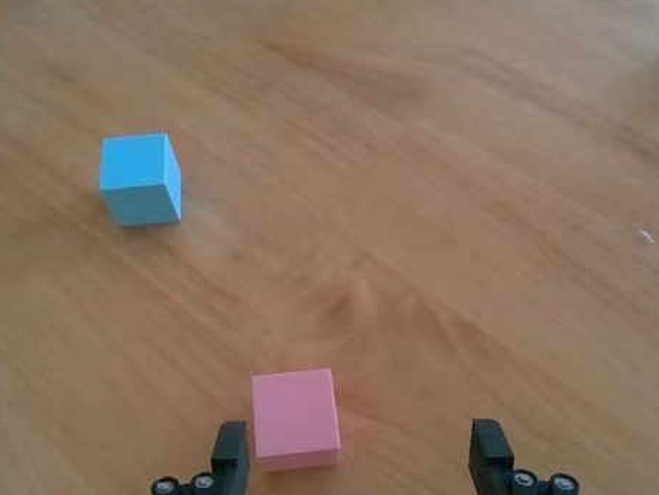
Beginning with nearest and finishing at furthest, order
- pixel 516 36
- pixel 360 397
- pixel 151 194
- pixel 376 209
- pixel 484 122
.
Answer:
pixel 360 397 < pixel 151 194 < pixel 376 209 < pixel 484 122 < pixel 516 36

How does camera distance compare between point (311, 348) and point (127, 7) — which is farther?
point (127, 7)

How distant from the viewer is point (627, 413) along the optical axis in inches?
9.02

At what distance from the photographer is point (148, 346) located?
244mm

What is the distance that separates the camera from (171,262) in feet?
0.872

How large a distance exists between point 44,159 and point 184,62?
0.097 metres

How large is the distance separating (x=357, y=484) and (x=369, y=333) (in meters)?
0.064

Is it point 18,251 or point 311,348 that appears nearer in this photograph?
point 311,348

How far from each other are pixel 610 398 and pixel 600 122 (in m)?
0.155

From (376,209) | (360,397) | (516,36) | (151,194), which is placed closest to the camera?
(360,397)

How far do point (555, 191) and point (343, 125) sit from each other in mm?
115

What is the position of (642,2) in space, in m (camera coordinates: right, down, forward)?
(0.195, -0.152, 0.363)

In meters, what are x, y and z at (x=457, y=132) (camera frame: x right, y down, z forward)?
(0.068, -0.061, 0.308)

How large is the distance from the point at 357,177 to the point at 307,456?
0.477 ft

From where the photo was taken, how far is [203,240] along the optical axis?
10.72 inches

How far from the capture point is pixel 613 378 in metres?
0.237

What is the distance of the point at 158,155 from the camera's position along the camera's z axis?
10.24 inches

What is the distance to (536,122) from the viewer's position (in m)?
0.311

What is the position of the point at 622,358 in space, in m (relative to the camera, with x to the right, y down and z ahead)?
(0.126, 0.048, 0.242)

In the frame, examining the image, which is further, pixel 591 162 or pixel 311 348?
pixel 591 162

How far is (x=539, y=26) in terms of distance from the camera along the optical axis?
1.151 feet

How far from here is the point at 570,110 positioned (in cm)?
31.6

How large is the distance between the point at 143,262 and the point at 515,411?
0.585ft
